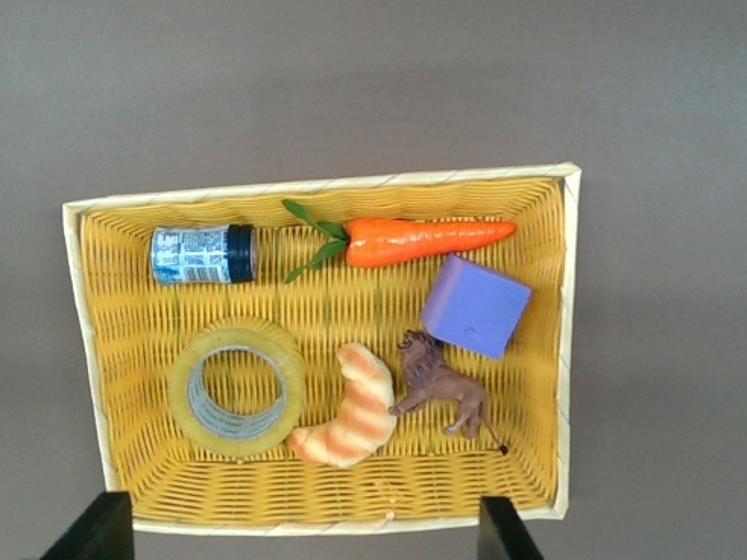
Input: How far in front of the tool tip does the yellow basket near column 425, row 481 sit along the approach axis, ignoring sideways offset?
Output: about 340mm
Input: Fingertips to the tape: how far?
Output: about 352mm
Input: Where's the yellow basket relative to the claw, left or right?
Output: right
